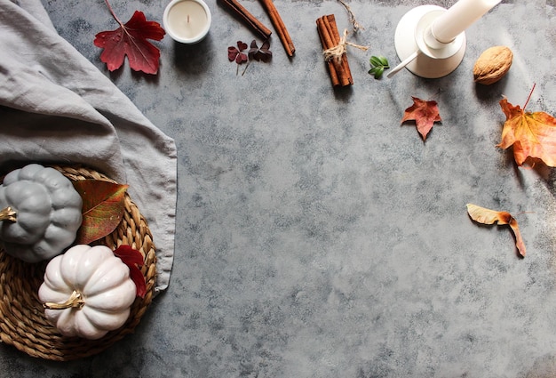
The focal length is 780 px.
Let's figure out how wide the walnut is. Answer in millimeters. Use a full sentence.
For the walnut, the width is 29 millimeters.
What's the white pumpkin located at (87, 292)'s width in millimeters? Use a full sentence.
The real-world width of the white pumpkin located at (87, 292) is close to 80 millimeters.
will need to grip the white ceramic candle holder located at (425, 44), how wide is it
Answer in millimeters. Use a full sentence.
The white ceramic candle holder located at (425, 44) has a width of 69 millimeters.
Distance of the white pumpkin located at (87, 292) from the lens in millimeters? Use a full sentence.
The picture puts the white pumpkin located at (87, 292) at a depth of 654 millimeters.
